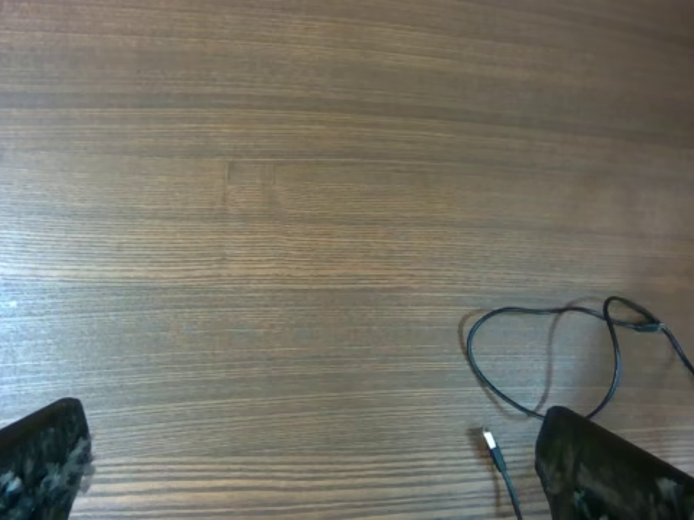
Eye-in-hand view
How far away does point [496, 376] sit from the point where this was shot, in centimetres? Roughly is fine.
~39cm
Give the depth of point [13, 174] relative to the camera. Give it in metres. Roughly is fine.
~0.33m
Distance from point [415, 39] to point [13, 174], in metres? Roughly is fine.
~0.36m
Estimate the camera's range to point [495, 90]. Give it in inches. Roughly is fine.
~18in
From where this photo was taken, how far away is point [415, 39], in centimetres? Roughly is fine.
~45cm
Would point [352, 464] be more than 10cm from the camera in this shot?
yep
